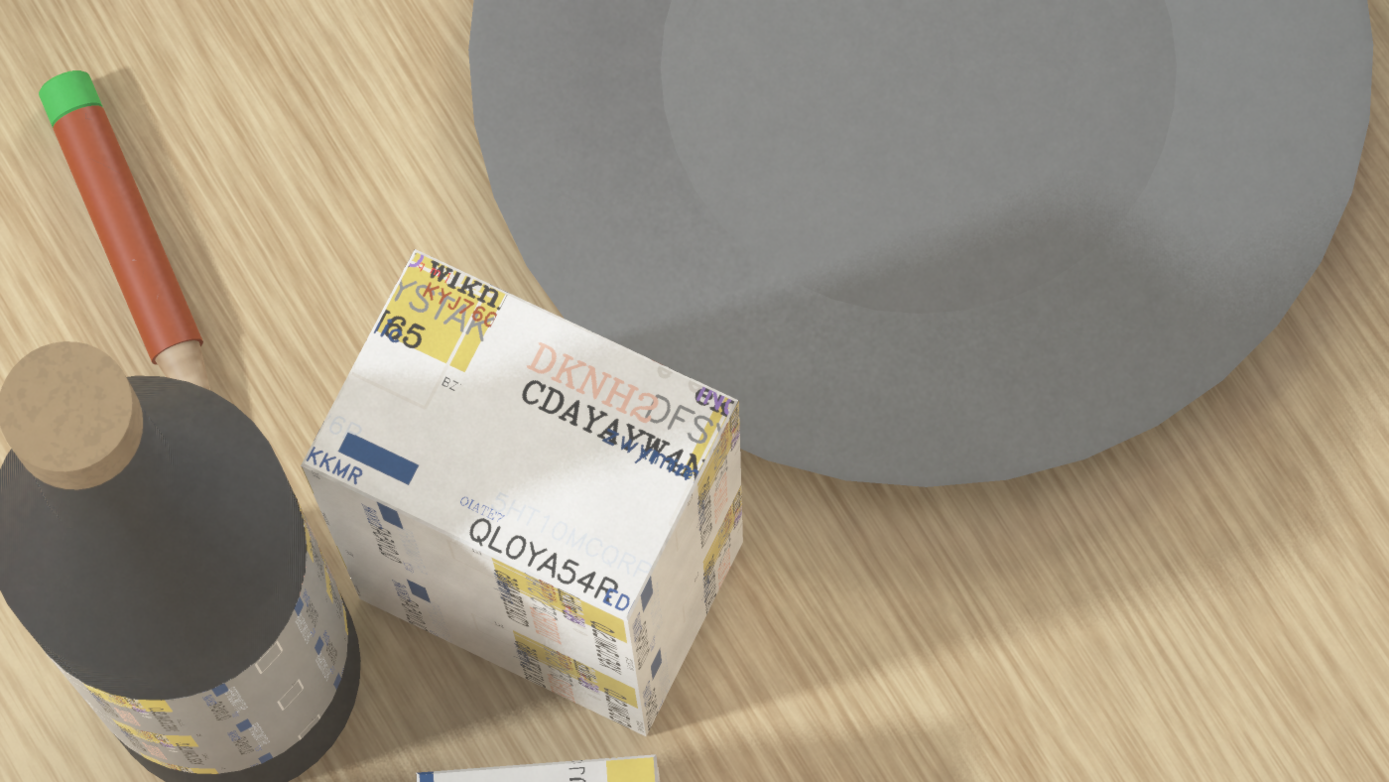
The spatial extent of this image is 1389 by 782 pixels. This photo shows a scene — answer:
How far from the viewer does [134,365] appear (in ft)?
4.154

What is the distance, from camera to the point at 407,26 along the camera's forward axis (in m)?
1.292

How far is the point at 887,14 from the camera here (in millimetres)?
1286

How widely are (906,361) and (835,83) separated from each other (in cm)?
9.0

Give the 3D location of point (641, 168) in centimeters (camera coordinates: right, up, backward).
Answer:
(-1.6, 6.6, -127.1)

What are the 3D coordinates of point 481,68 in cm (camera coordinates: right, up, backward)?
(-6.3, 9.5, -126.7)

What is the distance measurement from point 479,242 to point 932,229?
135 mm

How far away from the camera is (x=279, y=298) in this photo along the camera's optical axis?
1.271 metres

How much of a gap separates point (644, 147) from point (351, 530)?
0.187 metres

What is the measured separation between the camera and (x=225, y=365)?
1.266 metres

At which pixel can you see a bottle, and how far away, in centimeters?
(170, 571), 102.5 centimeters

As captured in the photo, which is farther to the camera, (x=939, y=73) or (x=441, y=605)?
(x=939, y=73)

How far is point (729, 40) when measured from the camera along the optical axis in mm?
1285

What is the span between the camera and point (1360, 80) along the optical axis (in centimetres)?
126.1

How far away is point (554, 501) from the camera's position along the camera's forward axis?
1084mm

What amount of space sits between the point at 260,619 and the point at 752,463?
0.232 meters

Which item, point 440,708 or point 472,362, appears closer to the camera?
point 472,362

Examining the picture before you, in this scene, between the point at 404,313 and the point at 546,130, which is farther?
the point at 546,130
